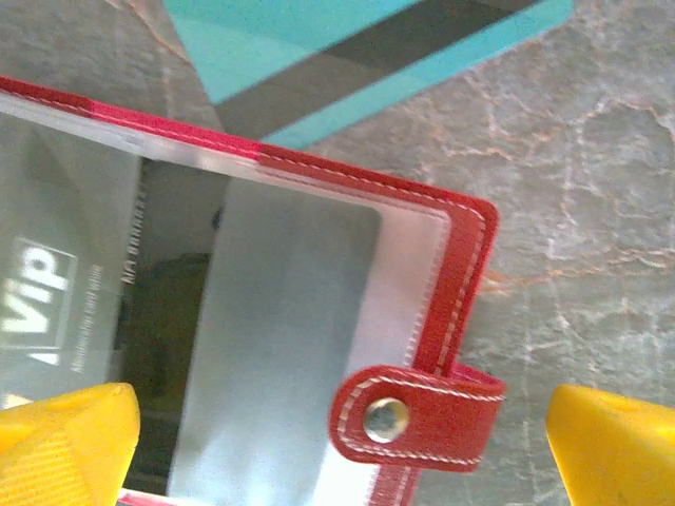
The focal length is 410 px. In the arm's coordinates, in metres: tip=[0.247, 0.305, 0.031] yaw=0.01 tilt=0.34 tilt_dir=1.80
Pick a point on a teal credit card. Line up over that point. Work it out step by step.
Teal credit card: pixel (293, 71)
Spot straight below the gripper: (343, 404)
Error right in the image ≈ -0.012 m
Error up in the image ≈ 0.077 m
Image right, in the arm's axes = (cos(yaw), sin(yaw)) = (cos(0.01), sin(0.01)) = (1.000, 0.010)
Image up, in the arm's axes = (-sin(yaw), cos(yaw)) = (-0.010, 1.000)
Move = error right · image right + error up · image up = -0.012 · (1.000, 0.010) + 0.077 · (-0.010, 1.000) = (-0.013, 0.077) m
New position = tip + move = (0.247, 0.305) + (-0.013, 0.077) = (0.234, 0.382) m
Length of the move = √((-0.013)² + 0.077²) = 0.078 m
Lined up to begin with (within 0.02 m)? 0.078 ≥ 0.02, so no
